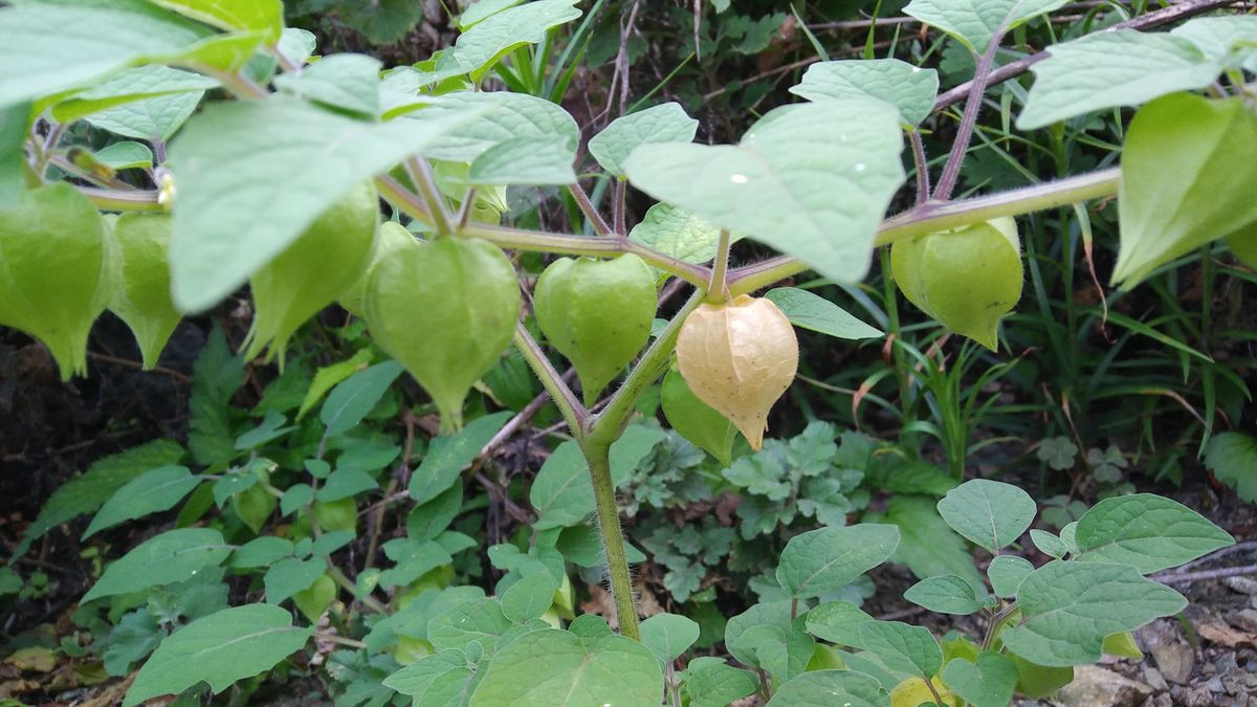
| closest between the green leaf at 287,174 and the heart-shaped leaf at 790,180 | the green leaf |
| line length the green leaf at 287,174 to the green physalis husk at 444,314 | 5.1 centimeters |
| less depth (the plant stem at 948,220 vs the green physalis husk at 444,314) | the green physalis husk |
| the spot at pixel 222,128 distance from lens | 16.3 centimeters |
| Euclidean distance the heart-shaped leaf at 790,180 to the spot at pixel 410,295 | 7.2 centimeters |
| the spot at pixel 222,128 distance from the plant stem at 948,220 | 14.7 centimeters |
| the spot at pixel 1070,606 distance from lens | 28.9 centimeters |
